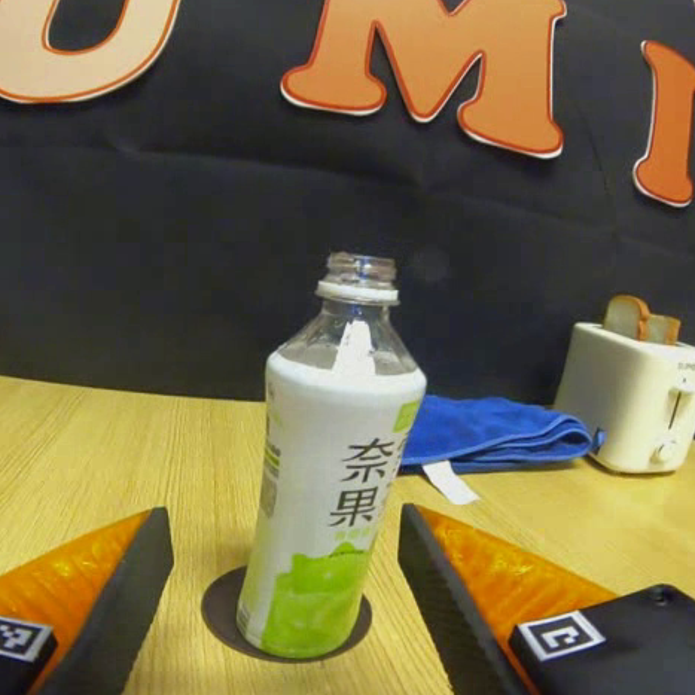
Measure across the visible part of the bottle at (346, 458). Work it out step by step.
True span ≈ 4.6 cm
Endpoints: (263, 448), (398, 465)
Span in pixels = sqrt((398 - 263)^2 + (465 - 448)^2) = 136 px
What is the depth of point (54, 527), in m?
0.254
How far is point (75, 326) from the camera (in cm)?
50.9
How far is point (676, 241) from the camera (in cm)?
52.3
